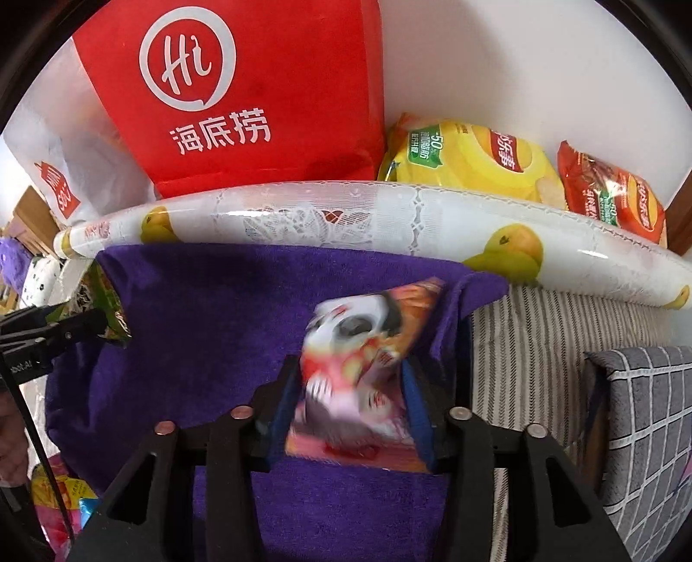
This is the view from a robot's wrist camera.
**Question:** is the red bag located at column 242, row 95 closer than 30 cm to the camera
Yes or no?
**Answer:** yes

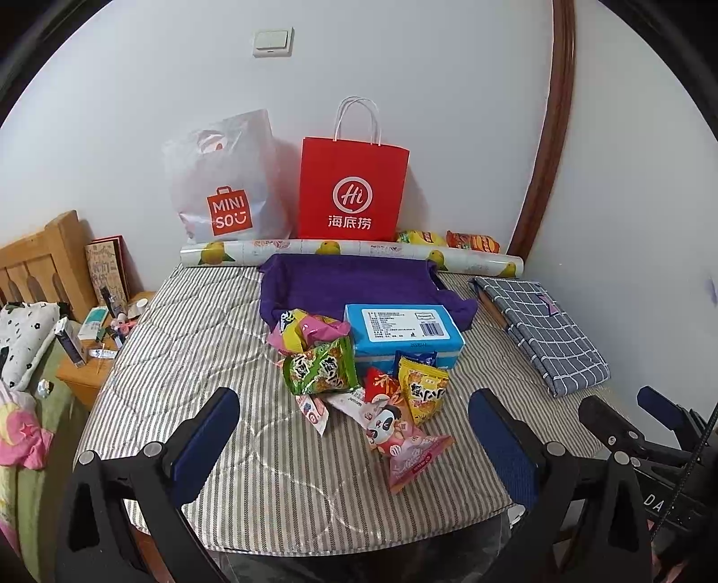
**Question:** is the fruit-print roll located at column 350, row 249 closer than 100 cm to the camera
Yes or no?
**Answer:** yes

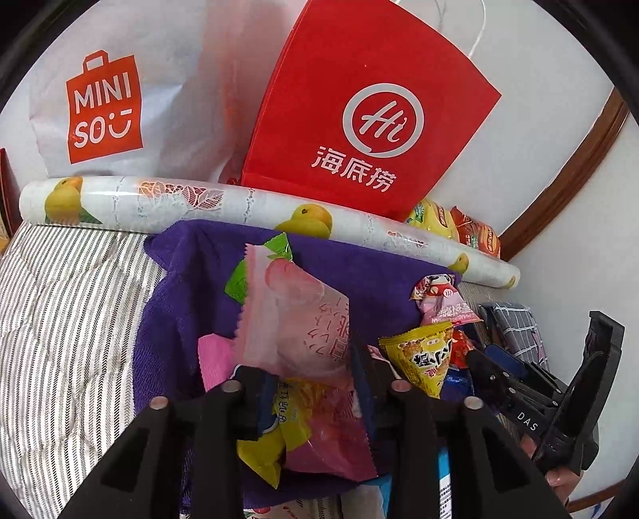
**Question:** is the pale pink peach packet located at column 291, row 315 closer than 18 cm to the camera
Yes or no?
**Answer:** yes

